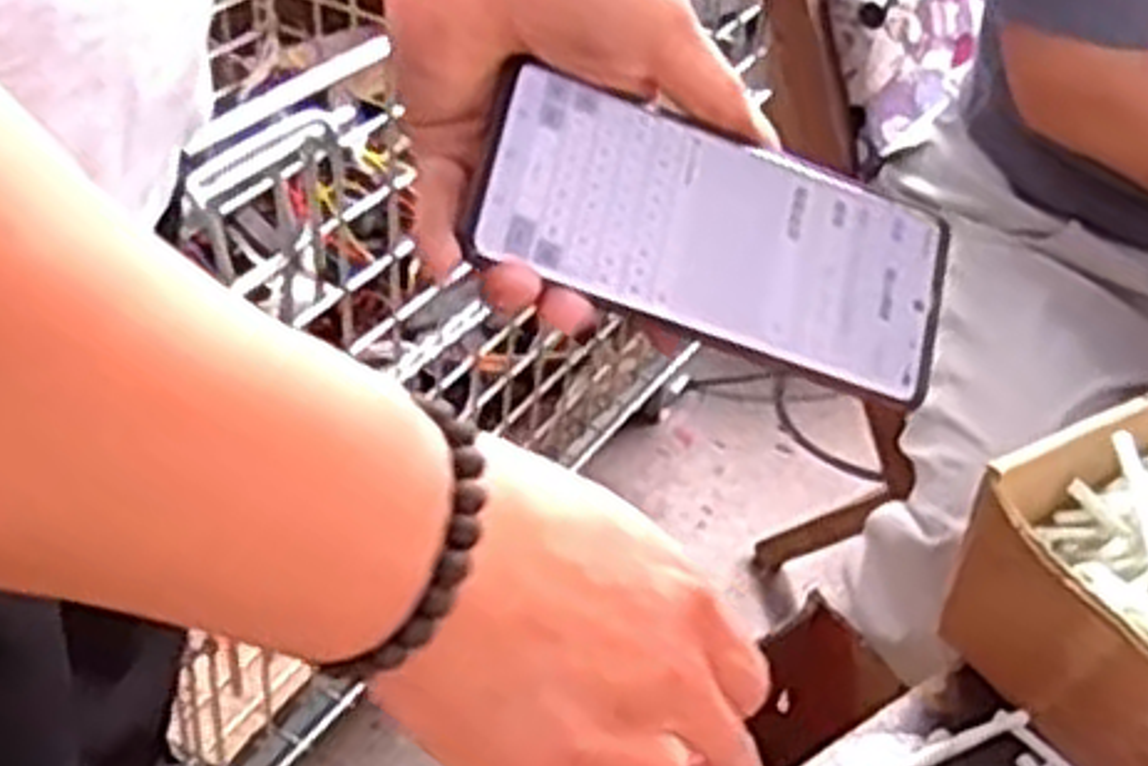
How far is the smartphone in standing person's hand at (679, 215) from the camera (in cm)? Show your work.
Opposite edges: (485, 153), (940, 310)
Actual size ≈ 16.1 cm
Apparent size = √((940 - 485)² + (310 - 153)²) = 481 px
Focal length ≈ 1500 px
Distance = focal length × actual size / apparent size = 1500 × 16.1 / 481 = 50.2 cm
